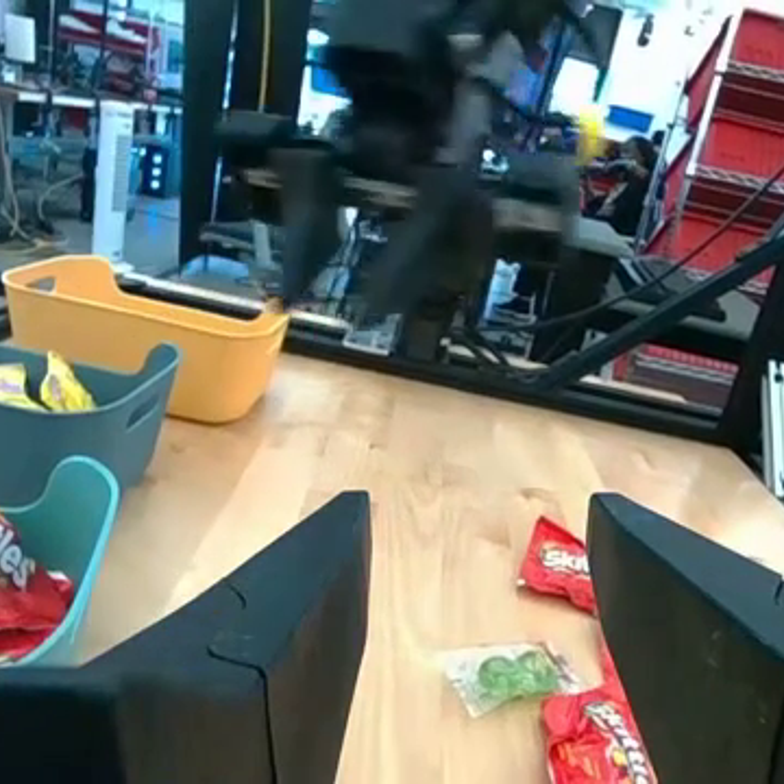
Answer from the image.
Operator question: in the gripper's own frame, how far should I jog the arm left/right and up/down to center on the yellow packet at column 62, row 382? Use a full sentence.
The alignment correction needed for the yellow packet at column 62, row 382 in the gripper's frame is 22.3 centimetres left and 7.4 centimetres down.
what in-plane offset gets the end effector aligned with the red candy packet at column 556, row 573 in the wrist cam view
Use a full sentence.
Getting the TCP in line with the red candy packet at column 556, row 573 takes 6.7 centimetres right and 19.1 centimetres down.
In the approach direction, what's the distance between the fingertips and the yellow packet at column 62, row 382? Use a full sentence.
In the gripper's forward direction, the gap from the tips to the yellow packet at column 62, row 382 measures 28.9 centimetres.
